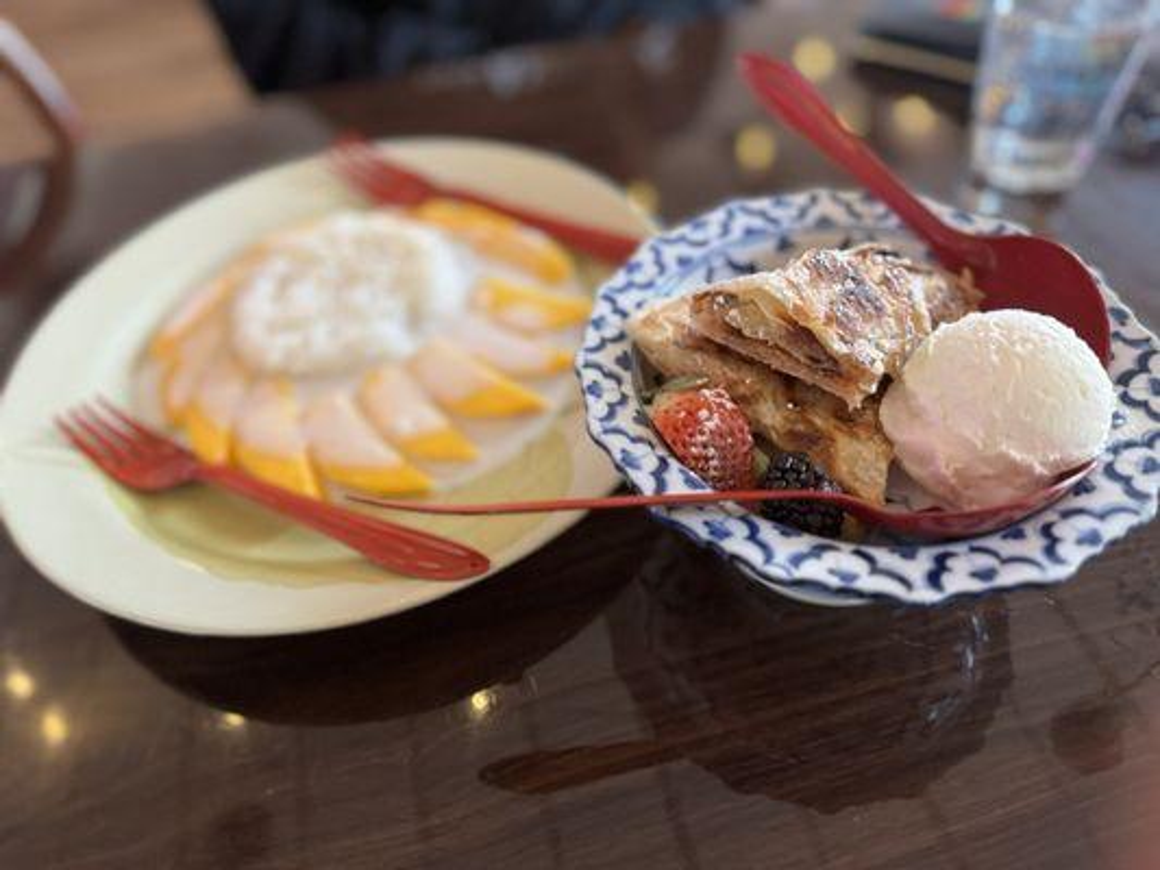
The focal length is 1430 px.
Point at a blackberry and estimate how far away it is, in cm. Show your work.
Pixel: (801, 512)
Edge pixels: (773, 457), (832, 536)
Size in pixels = √((832 - 773)² + (536 - 457)²) = 99 px
Real size ≈ 2.4 cm
Distance from the camera = focal length · real size / size in pixels = 1430 · 2.4 / 99 = 34.7 cm
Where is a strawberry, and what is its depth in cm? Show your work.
Pixel: (706, 433)
Edge pixels: (664, 388), (751, 483)
Size in pixels = √((751 - 664)² + (483 - 388)²) = 129 px
Real size ≈ 3.3 cm
Distance from the camera = focal length · real size / size in pixels = 1430 · 3.3 / 129 = 36.6 cm
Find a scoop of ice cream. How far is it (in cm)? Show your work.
Pixel: (997, 407)
Edge pixels: (889, 438), (1106, 375)
Size in pixels = √((1106 - 889)² + (438 - 375)²) = 226 px
Real size ≈ 5.6 cm
Distance from the camera = focal length · real size / size in pixels = 1430 · 5.6 / 226 = 35.4 cm
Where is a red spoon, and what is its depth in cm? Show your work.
Pixel: (791, 494)
Edge pixels: (360, 501), (1065, 494)
Size in pixels = √((1065 - 360)² + (501 - 494)²) = 705 px
Real size ≈ 16.8 cm
Distance from the camera = focal length · real size / size in pixels = 1430 · 16.8 / 705 = 34.1 cm
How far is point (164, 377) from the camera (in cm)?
52.1
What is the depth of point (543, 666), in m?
0.394
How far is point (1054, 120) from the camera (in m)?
0.522
